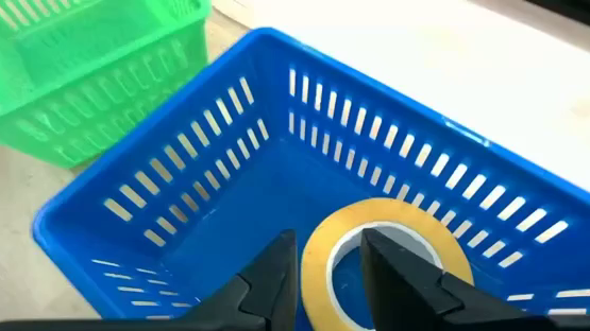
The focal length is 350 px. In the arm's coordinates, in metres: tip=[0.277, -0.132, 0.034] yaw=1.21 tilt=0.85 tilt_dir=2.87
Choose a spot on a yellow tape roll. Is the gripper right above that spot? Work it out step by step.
Yellow tape roll: at (322, 277)
Spot straight below the gripper: (336, 269)
Offset right in the image ≈ -0.005 m
Offset up in the image ≈ -0.003 m
Image right, in the arm's axes = (cos(yaw), sin(yaw)) = (cos(1.21), sin(1.21)) = (0.353, 0.936)
Image up, in the arm's axes = (-sin(yaw), cos(yaw)) = (-0.936, 0.353)
Move = offset right × image right + offset up × image up = -0.005 × (0.353, 0.936) + (-0.003) × (-0.936, 0.353) = (0.001, -0.006) m
Target = tip + move = (0.277, -0.132) + (0.001, -0.006) = (0.278, -0.138) m
Distance to move = √(0.001² + (-0.006)²) = 0.006 m
Lined up (within 0.02 m)? 0.006 < 0.02, so yes
